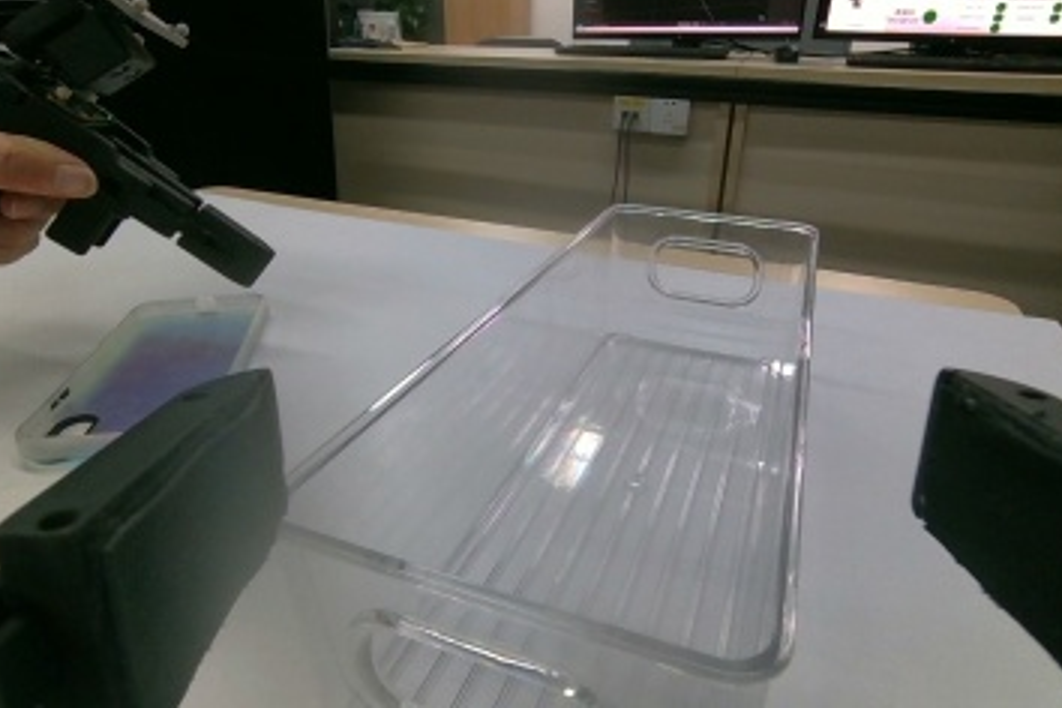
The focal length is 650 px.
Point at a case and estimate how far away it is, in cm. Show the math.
Location: (130, 373)
Edge pixels: (15, 435), (259, 299)
Size in the image = sqrt((259 - 15)**2 + (435 - 299)**2) = 279 px
Physical size ~ 14.7 cm
Distance = focal length * physical size / size in the image = 650 * 14.7 / 279 = 34.2 cm
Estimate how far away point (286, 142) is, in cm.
138.2
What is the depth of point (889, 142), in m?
1.327
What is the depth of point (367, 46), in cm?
184.1
